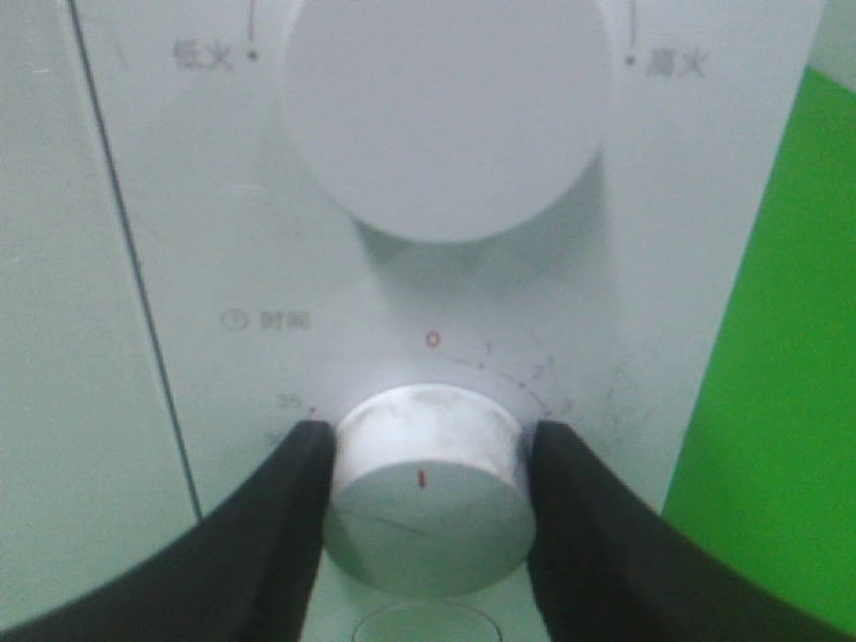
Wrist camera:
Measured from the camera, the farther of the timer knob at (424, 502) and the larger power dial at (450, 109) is the timer knob.
